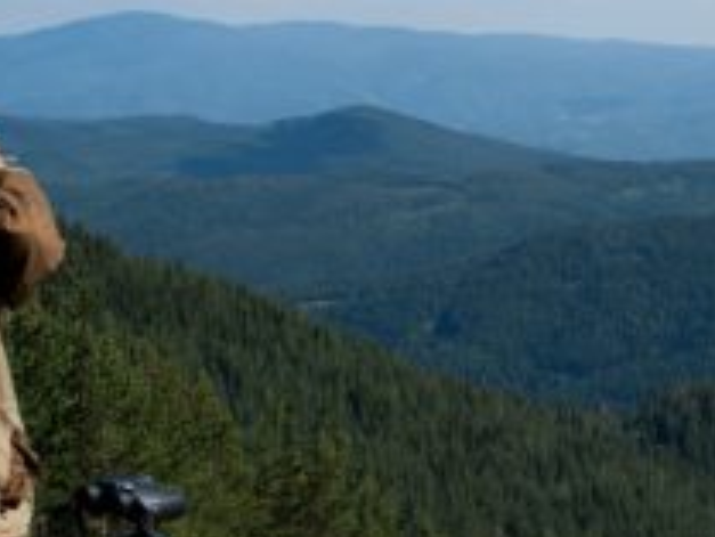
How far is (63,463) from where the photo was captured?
35792 millimetres

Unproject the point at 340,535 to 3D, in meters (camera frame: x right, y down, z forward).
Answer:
(-0.44, 8.30, 48.64)

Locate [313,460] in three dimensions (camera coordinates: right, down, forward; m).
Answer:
(-1.32, 6.09, 49.77)

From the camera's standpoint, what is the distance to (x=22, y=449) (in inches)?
265

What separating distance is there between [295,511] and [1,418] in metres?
41.6

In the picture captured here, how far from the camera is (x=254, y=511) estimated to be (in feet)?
149

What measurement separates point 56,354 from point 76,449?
2453 mm

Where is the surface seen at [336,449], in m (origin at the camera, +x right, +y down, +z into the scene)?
(-0.59, 5.98, 51.50)

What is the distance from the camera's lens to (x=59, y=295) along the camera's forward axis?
201 feet

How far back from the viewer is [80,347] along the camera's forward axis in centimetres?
3851

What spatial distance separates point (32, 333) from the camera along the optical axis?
37.6 metres

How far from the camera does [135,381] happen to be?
4059cm

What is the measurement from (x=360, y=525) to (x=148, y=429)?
1607cm

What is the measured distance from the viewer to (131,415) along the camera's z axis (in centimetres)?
3760

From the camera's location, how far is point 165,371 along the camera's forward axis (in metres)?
52.1
